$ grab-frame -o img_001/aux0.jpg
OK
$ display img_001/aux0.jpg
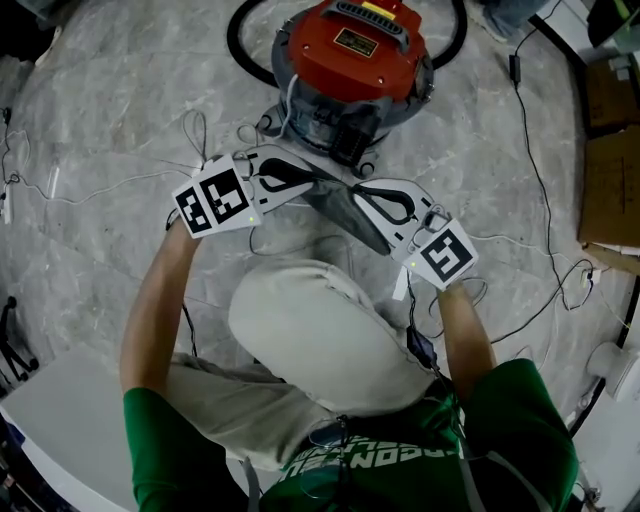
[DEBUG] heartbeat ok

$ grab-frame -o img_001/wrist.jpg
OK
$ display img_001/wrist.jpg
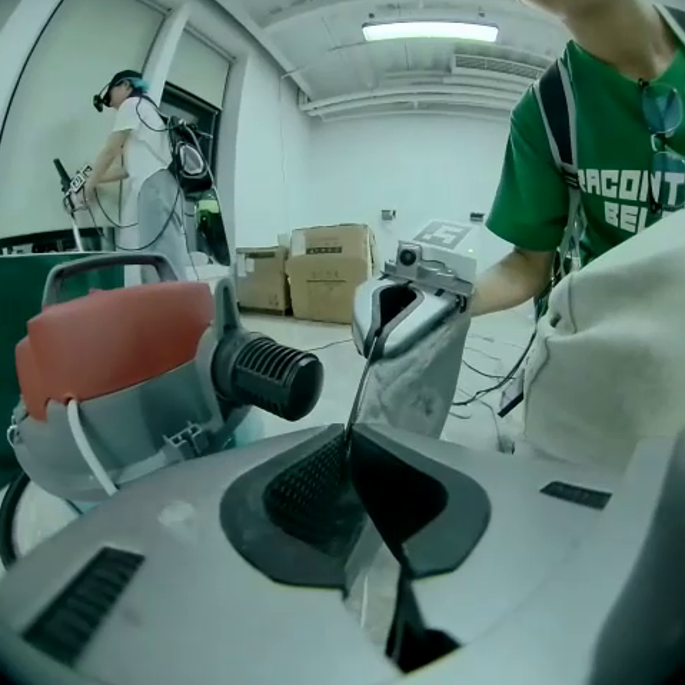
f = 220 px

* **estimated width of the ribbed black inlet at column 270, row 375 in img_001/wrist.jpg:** 5 cm
